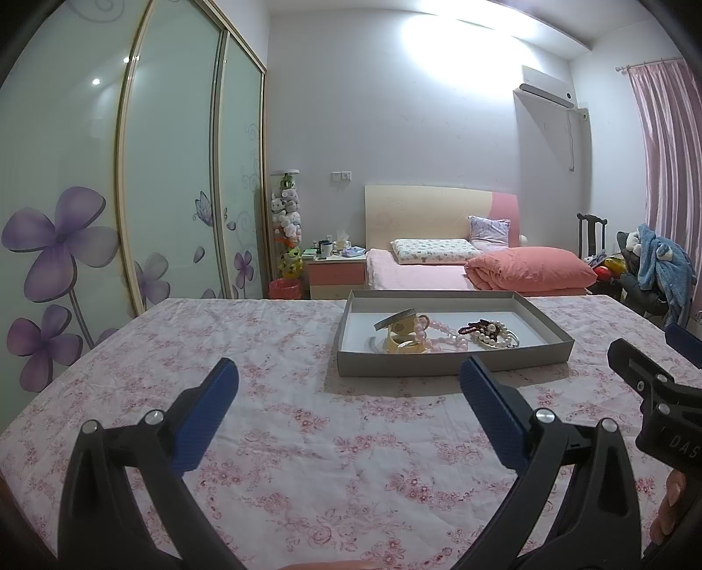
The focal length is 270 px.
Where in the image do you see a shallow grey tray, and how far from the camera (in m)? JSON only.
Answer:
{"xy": [452, 364], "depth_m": 0.283}

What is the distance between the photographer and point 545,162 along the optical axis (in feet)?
6.62

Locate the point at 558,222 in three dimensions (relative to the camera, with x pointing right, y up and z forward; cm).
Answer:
(222.6, 67.4, 218.7)

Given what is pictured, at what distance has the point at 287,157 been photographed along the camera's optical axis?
212.2cm

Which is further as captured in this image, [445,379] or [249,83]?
[249,83]

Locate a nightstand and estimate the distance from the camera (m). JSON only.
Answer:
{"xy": [337, 271], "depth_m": 2.055}

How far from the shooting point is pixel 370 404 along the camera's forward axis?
256mm

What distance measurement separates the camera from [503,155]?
204.0cm

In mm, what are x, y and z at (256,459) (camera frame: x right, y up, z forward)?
(-79, -147, 183)

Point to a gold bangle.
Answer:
(395, 346)

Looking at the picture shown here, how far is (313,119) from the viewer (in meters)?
2.01

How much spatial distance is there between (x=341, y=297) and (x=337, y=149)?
49.32 inches

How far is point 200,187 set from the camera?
124.0cm

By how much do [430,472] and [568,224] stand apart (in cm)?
318.7

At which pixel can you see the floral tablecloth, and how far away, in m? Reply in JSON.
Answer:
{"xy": [306, 437], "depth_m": 0.213}

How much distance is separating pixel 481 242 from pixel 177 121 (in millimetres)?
2284

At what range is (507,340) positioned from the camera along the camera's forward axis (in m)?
0.34

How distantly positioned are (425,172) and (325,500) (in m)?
2.39

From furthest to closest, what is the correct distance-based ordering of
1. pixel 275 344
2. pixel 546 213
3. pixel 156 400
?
pixel 546 213
pixel 275 344
pixel 156 400

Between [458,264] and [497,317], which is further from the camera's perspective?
[458,264]

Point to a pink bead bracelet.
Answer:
(431,335)

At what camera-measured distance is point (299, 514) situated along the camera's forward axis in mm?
137
